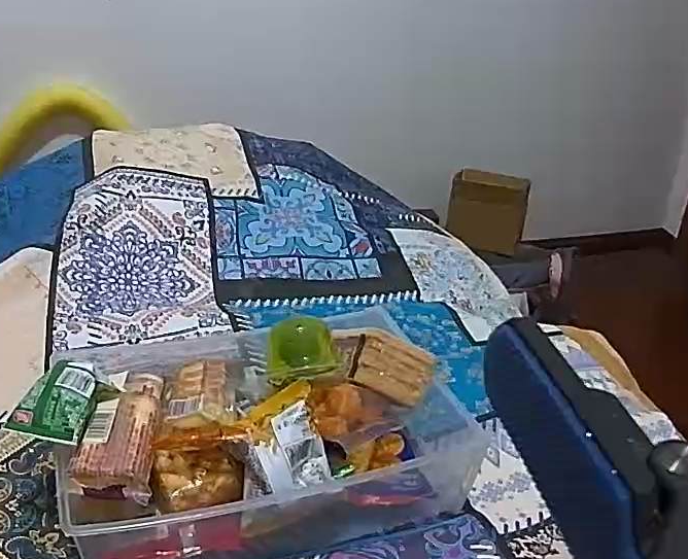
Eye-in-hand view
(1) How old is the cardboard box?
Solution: Can't tell from the photo.
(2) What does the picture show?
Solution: A clear plastic bin of packaged snacks sits on a patchwork-patterned cover, with a cardboard box in the background and part of a blue and black device at the right.
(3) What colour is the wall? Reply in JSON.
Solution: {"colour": "grey"}
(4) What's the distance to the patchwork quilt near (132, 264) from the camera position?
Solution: 0.64 metres
